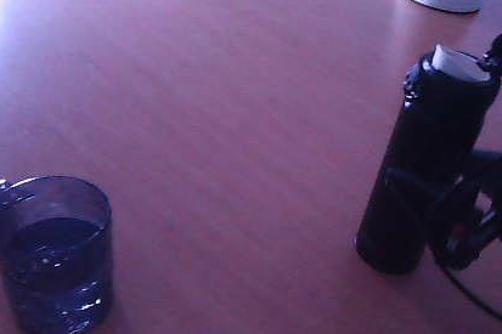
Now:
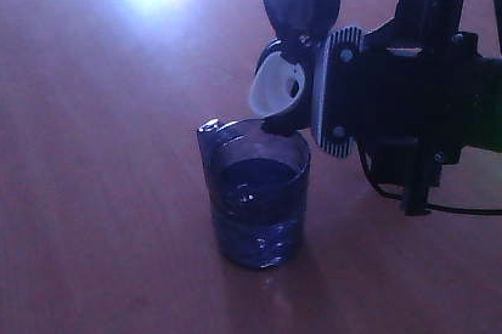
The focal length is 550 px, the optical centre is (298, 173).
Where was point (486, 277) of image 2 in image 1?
[298, 312]
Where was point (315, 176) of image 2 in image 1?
[126, 230]
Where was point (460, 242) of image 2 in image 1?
[273, 281]
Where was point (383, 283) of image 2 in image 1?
[200, 332]
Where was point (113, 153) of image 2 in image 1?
out of view
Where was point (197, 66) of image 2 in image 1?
out of view
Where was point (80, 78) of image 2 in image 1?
out of view
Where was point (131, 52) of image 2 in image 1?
out of view
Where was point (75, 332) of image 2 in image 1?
out of view
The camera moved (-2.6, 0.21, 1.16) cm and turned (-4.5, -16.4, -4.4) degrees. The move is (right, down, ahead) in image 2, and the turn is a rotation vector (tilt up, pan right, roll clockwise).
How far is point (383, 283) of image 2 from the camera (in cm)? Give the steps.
Same point in image 1: (200, 332)
Lens distortion: small
Without the rotation = (200, 332) rotated by (4.5, 16.4, 4.4) degrees = (349, 283)
Disparity in x = 349 - 383 = -34 px
Pixels from centre = 349 - 298 = 51 px
Depth = (focal length * move right - pixels from centre * move ahead) / disparity = (550 * (-2.6) - 51 * 1.16) / (-34) = (-1430 - 59.16) / (-34) = -1489.16 / (-34) = 43.8 cm
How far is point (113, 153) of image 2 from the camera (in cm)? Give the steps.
Same point in image 1: out of view, so can't triangulate
Depth by eye: about 54.1 cm
